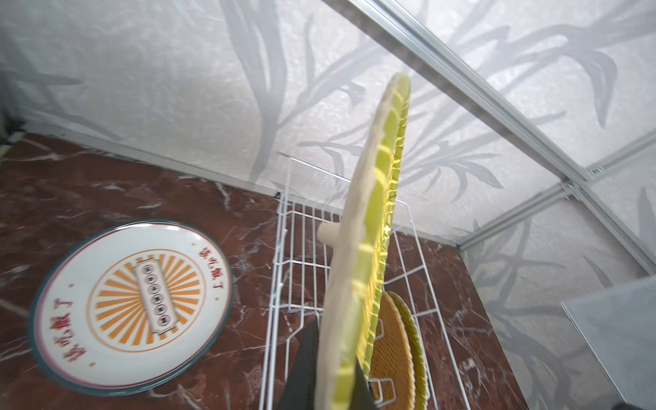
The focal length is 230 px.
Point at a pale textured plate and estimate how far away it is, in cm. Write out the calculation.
Location: (131, 305)
Edges: (94, 237), (168, 379)
Span in pixels = √((168 - 94)² + (379 - 237)²) = 160 px
Physical span ≈ 19.2 cm
Depth = focal length × physical span / span in pixels = 230 × 19.2 / 160 = 27.6 cm
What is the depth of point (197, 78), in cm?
36.7
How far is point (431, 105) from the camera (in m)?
0.453
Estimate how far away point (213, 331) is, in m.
0.309
